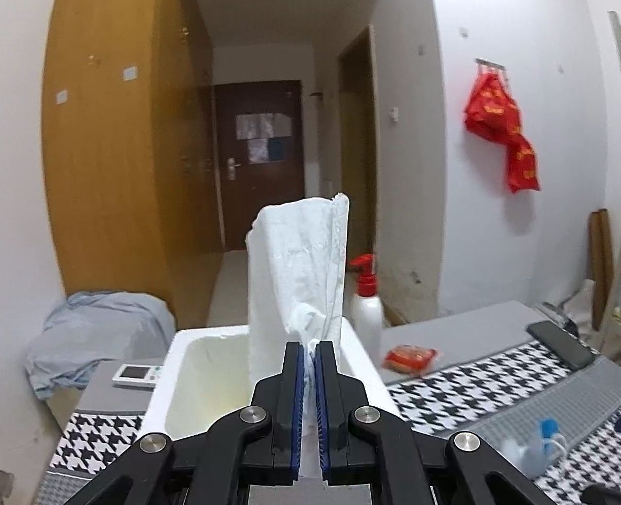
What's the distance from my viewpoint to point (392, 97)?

1.74 m

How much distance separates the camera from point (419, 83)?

1.42 m

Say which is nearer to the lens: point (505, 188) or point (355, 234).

point (505, 188)

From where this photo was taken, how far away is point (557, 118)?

1.37 m

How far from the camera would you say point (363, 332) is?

0.41 m

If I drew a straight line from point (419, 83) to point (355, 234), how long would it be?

1.71 m

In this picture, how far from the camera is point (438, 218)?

1.46 m

